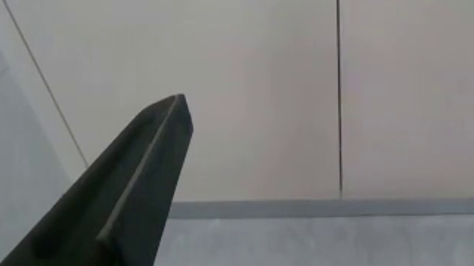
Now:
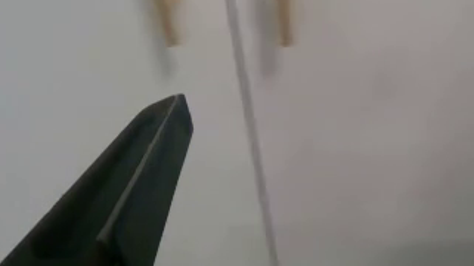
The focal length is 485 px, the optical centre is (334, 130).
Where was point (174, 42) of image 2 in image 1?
out of view
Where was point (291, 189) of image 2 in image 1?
[360, 61]
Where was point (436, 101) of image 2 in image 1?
out of view
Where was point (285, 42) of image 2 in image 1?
out of view
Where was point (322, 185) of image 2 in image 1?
[383, 58]
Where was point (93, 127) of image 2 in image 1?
[230, 6]
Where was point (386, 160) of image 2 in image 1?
[430, 35]
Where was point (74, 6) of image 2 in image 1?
out of view
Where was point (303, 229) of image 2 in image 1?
[364, 100]
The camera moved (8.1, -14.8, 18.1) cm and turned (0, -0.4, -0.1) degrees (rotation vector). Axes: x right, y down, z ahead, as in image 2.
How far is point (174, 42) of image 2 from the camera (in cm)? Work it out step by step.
In image 1: out of view, so can't triangulate
Depth ≈ 34.2 cm
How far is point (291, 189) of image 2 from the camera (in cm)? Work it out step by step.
In image 1: (360, 61)
Lens distortion: small
With the camera's turn undone = (360, 61) rotated by (0, 0.4, 0.1) degrees = (364, 61)
Shift in y = 61 − 189 = -128 px
Pixels from centre = 61 − 130 = -69 px
Depth = (focal length × move down − pixels from centre × move ahead) / shift = (485 × (-14.8) − (-69) × 18.1) / (-128) = (-7178 − (-1248.9)) / (-128) = -5929.1 / (-128) = 46.3 cm
